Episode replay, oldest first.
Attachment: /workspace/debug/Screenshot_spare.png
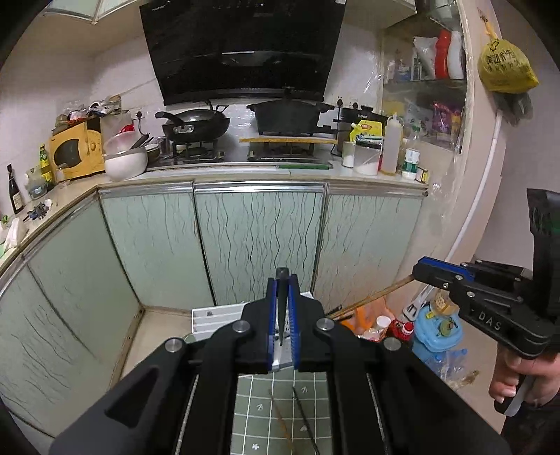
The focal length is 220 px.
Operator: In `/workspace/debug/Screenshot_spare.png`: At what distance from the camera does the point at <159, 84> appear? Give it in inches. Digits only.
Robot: 32.1
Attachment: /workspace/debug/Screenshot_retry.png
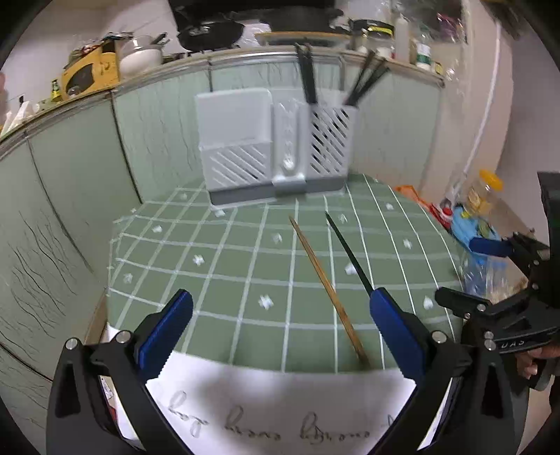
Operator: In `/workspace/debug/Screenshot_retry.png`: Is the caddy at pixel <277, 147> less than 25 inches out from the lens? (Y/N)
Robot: Y
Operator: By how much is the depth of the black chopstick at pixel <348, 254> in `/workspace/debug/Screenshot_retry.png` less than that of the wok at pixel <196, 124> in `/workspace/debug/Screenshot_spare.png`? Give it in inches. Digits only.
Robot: 18.3
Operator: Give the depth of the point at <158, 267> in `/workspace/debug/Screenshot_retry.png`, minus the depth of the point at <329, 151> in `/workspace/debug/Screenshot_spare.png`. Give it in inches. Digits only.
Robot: -34.2
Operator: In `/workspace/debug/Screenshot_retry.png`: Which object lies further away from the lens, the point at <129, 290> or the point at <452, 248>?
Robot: point at <452, 248>
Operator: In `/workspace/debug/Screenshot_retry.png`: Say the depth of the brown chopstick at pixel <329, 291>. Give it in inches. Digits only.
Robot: 8.9
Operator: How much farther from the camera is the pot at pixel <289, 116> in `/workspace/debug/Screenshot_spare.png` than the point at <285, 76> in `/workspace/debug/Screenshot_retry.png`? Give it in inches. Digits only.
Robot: 8.0
